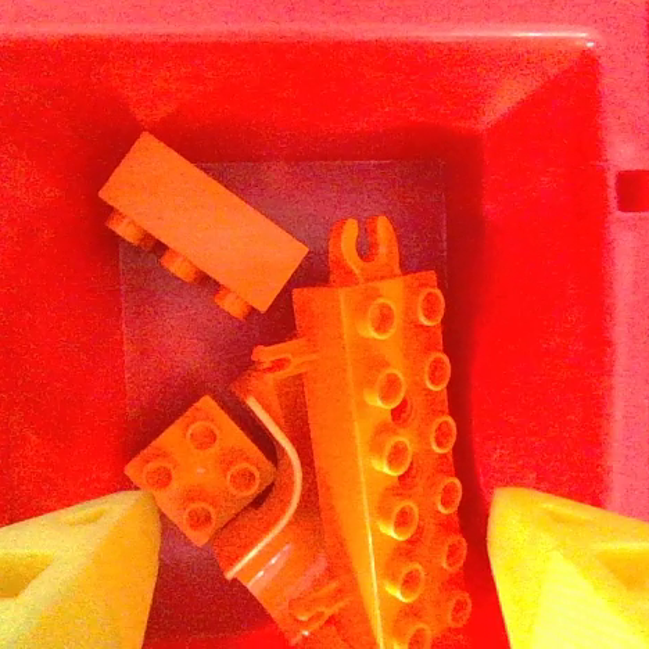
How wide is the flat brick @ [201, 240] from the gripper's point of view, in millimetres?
Around 23 millimetres, I'd say.
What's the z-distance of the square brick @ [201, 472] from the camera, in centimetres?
About 15.0 centimetres.
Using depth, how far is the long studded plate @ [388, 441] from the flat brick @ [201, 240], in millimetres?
Around 61 millimetres.
